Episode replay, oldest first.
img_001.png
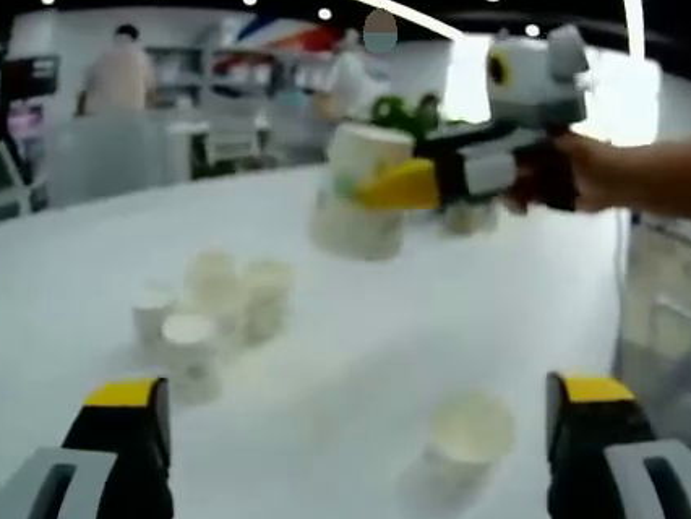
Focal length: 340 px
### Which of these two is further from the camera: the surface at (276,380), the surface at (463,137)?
The surface at (276,380)

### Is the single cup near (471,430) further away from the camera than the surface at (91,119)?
No

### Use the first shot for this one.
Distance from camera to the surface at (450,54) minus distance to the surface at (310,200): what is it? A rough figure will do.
419 centimeters

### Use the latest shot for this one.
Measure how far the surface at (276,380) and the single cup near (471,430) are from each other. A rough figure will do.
22 centimeters

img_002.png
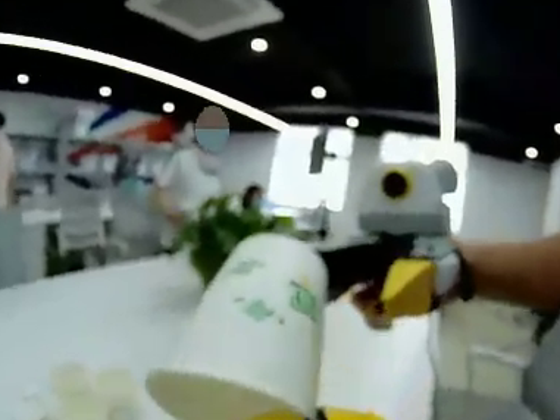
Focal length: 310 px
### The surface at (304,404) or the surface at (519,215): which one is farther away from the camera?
The surface at (519,215)

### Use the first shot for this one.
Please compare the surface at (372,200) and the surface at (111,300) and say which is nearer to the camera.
The surface at (372,200)

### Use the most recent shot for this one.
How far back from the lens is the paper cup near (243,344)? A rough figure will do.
9 centimeters

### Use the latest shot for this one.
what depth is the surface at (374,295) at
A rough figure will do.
25 centimeters

